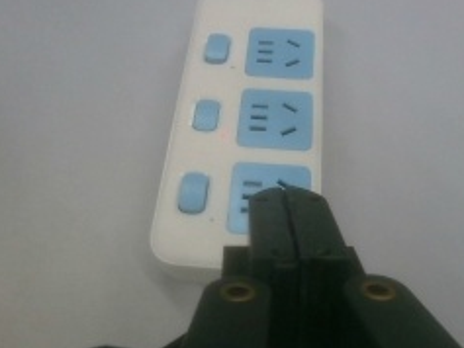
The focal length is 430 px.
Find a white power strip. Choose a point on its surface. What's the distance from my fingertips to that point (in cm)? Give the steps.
Where the fingertips would meet: at (279, 218), depth: about 11.2 cm
White power strip: at (245, 141), depth: about 19.7 cm
Forward = object depth - fingertip depth = 19.7 - 11.2 = 8.5 cm
Right of the fingertips: about -0.9 cm
Down from the fingertips: about -3.0 cm
Total distance = sqrt(forward^2 + right^2 + down^2) = sqrt(8.5^2 + (-0.9)^2 + (-3.0)^2) = 9.1 cm
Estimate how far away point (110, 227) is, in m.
0.211
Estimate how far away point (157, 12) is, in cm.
27.7
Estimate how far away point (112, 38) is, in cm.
26.8
